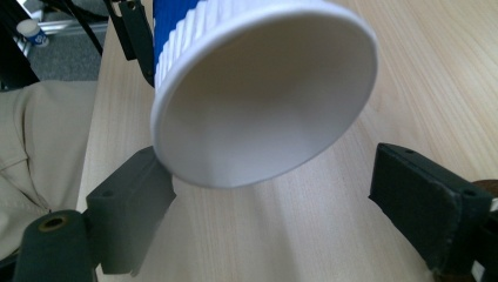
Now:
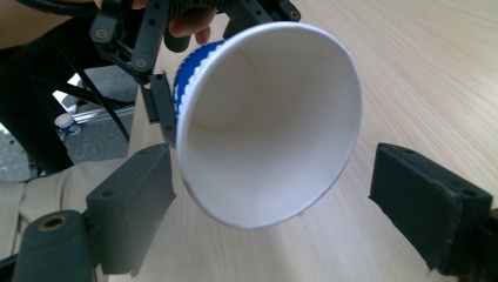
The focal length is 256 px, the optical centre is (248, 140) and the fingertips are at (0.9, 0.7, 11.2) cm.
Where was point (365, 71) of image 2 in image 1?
[381, 16]
